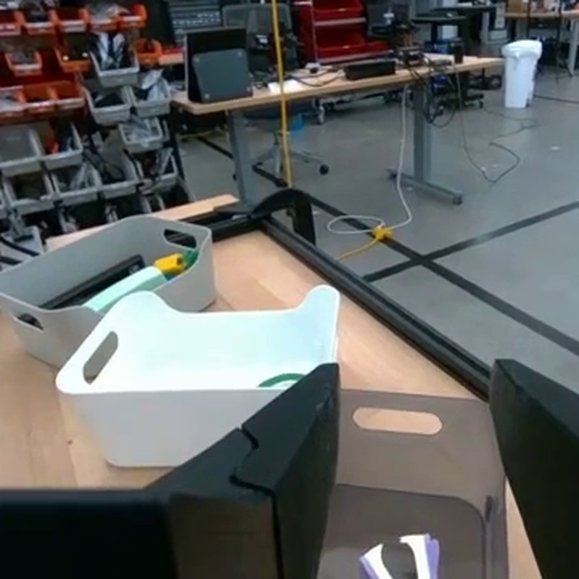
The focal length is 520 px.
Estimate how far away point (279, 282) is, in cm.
63.5
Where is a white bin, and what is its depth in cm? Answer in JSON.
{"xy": [520, 53], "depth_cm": 493.9}
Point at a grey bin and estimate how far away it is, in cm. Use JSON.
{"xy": [52, 330], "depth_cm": 46.3}
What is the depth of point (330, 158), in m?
4.124
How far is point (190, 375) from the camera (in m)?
0.476
